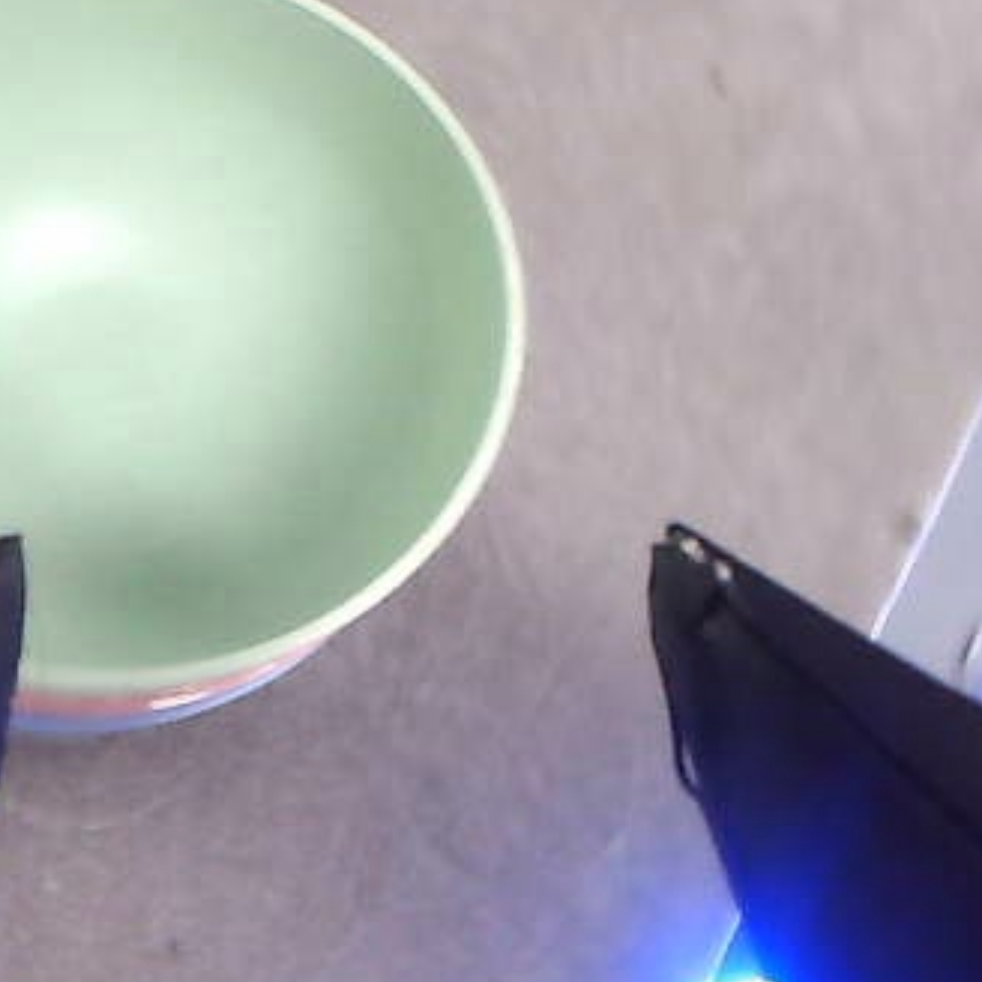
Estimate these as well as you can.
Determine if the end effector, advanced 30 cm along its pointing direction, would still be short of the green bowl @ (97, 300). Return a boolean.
false
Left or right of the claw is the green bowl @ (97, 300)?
left
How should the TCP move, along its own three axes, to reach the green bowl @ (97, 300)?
left: 6.2 cm, down: 4.9 cm, forward: 20.7 cm
